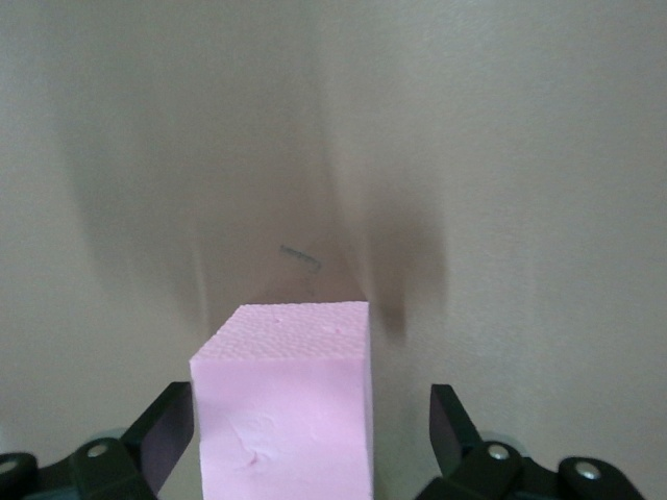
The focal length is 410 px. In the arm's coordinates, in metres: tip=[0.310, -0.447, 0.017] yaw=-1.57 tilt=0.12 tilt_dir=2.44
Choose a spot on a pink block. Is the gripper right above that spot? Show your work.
Pink block: pixel (283, 406)
Where the gripper would land: (311, 407)
Offset right in the image ≈ -0.003 m
Offset up in the image ≈ 0.022 m
Image right, in the arm's axes = (cos(yaw), sin(yaw)) = (cos(-1.57), sin(-1.57)) = (0.001, -1.000)
Image up, in the arm's axes = (-sin(yaw), cos(yaw)) = (1.000, 0.001)
Move = offset right × image right + offset up × image up = -0.003 × (0.001, -1.000) + 0.022 × (1.000, 0.001) = (0.022, 0.003) m
Target = tip + move = (0.310, -0.447) + (0.022, 0.003) = (0.332, -0.444) m
Distance to move = √(0.022² + 0.003²) = 0.022 m
Lined up (within 0.02 m)? 0.022 ≥ 0.02, so no
